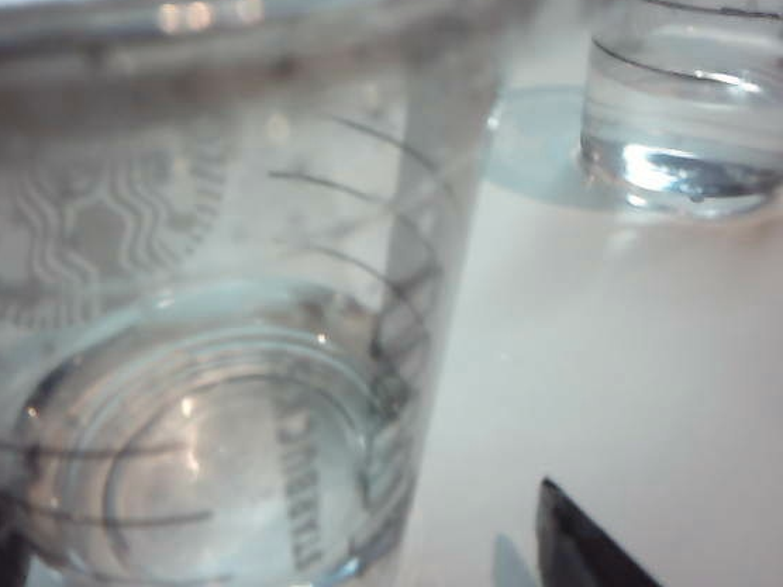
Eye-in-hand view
**Are my fingertips within 20 centimeters of the cup at <192, 265>? Reply YES or NO.**
YES

